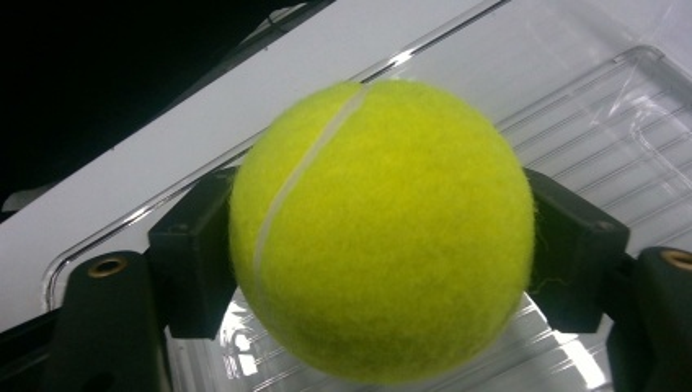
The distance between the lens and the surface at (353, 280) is 7 cm.
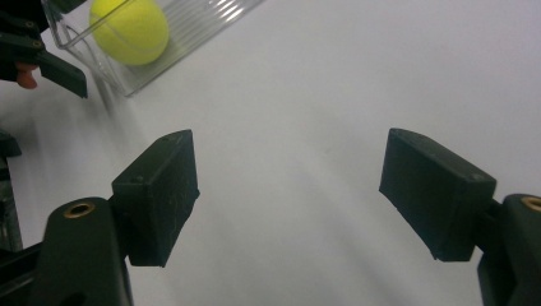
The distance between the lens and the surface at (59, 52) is 35 cm.
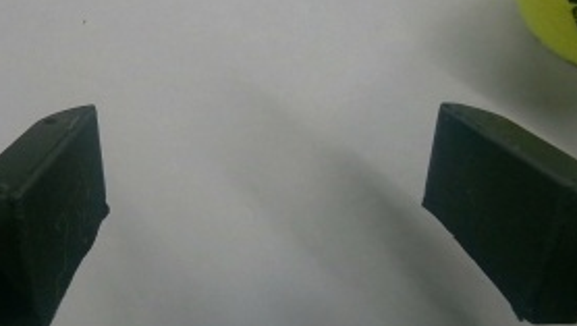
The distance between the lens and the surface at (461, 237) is 10 cm.
